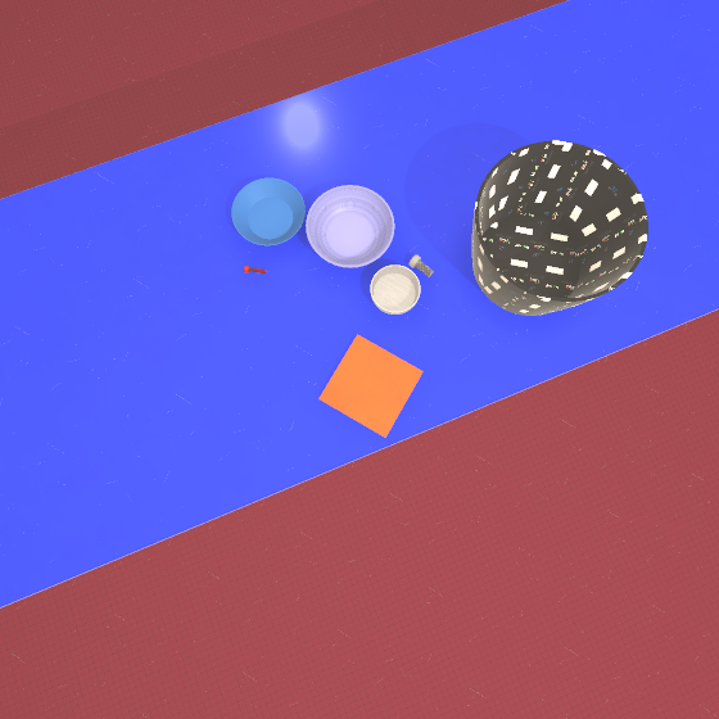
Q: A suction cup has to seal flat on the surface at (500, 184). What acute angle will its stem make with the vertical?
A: 81°
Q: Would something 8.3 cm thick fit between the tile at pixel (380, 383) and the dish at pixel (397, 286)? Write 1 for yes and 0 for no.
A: 0
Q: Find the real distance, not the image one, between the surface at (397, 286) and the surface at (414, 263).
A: 4.0 cm
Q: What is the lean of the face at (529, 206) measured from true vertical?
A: 12°
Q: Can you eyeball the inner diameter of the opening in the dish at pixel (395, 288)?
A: 6.7 cm
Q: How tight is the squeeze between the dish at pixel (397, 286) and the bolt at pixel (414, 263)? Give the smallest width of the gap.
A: 1.3 cm
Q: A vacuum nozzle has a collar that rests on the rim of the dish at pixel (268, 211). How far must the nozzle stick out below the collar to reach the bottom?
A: 2.2 cm
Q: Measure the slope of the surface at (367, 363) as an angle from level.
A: 0°
